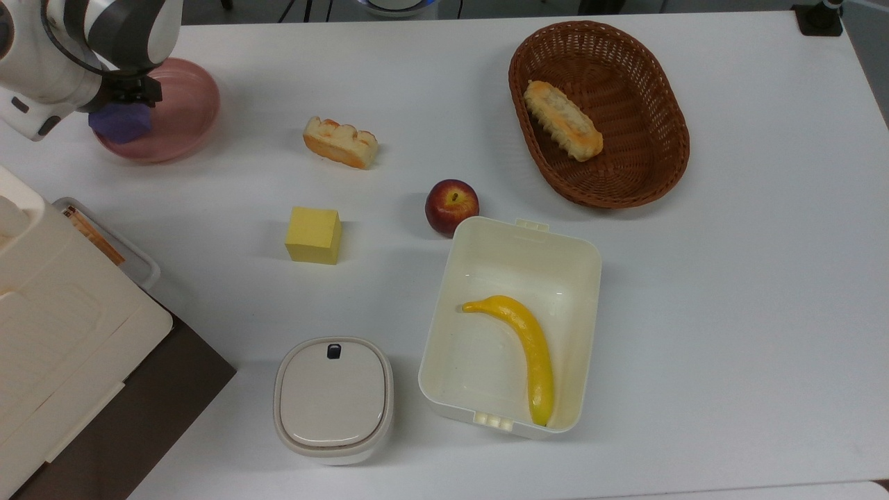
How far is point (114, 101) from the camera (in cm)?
84.9
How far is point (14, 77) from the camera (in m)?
0.62
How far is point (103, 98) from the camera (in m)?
0.80
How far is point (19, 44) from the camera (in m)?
0.60
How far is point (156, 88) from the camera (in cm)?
88.4
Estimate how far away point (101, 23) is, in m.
0.63
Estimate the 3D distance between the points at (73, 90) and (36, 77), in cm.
7.6
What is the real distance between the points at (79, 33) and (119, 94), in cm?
20.3
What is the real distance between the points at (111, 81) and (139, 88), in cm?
3.6
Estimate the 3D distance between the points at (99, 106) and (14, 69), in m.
0.20
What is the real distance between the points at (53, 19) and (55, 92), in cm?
9.0
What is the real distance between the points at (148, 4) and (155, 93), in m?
0.26
